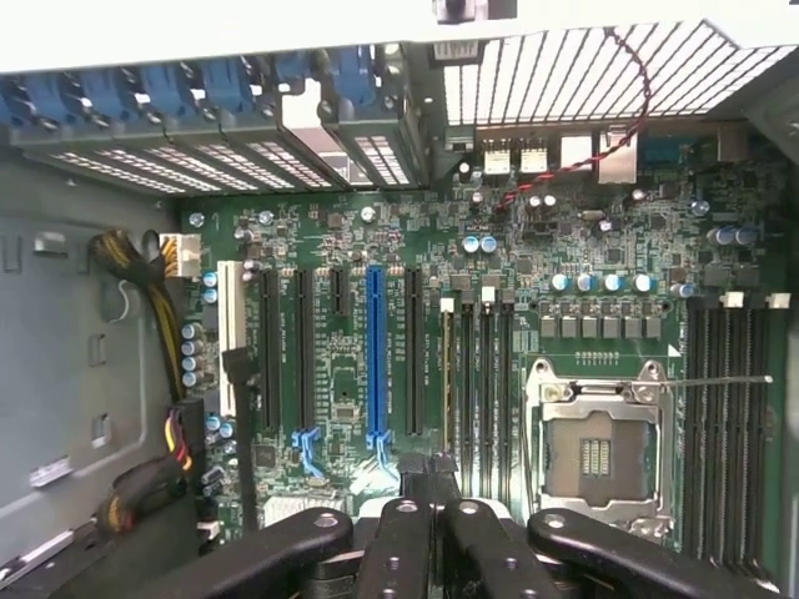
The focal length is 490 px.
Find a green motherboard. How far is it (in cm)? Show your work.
Location: (415, 321)
Opposite edges: (196, 361), (782, 361)
Size in pixels = 782 - 196 = 586 px
Physical size ≈ 31.2 cm
Distance = focal length × physical size / size in pixels = 490 × 31.2 / 586 = 26.1 cm
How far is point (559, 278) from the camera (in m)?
0.249
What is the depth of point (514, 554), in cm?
8.7
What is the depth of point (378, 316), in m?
0.261
